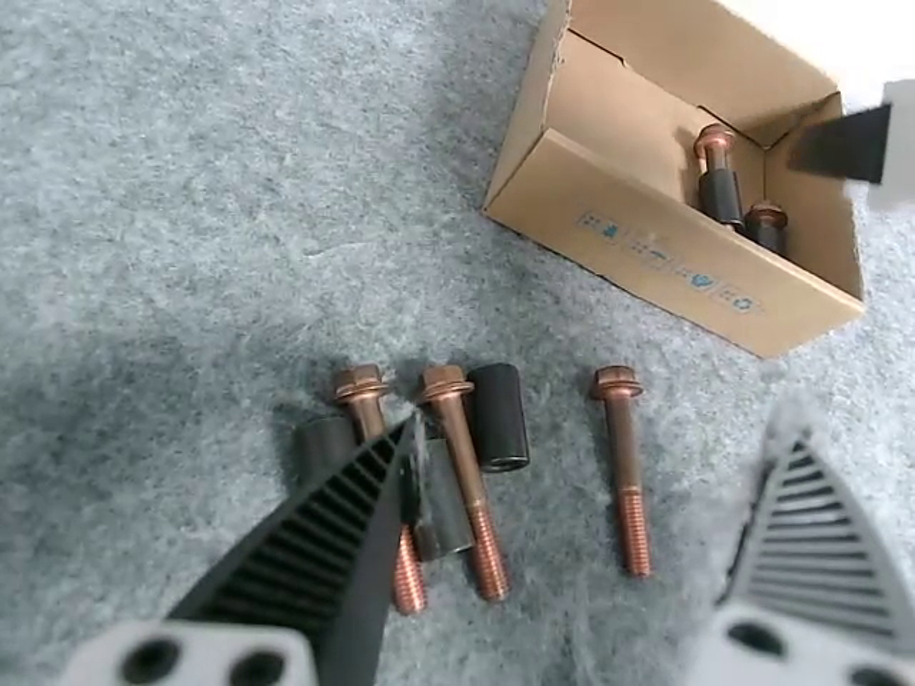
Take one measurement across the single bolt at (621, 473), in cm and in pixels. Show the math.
Physical size ≈ 7.1 cm
Edge pixels: (615, 366), (627, 571)
Size in the image = √((627 - 615)² + (571 - 366)²) = 205 px
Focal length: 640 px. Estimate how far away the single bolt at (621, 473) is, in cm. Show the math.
Depth = focal length · physical size / size in the image = 640 · 7.1 / 205 = 22.2 cm
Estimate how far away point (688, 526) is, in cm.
23.4
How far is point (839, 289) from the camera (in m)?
0.271
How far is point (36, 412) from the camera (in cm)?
16.8
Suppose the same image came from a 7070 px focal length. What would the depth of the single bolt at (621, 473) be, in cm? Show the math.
Depth = focal length · physical size / size in the image = 7070 · 7.1 / 205 = 244.9 cm
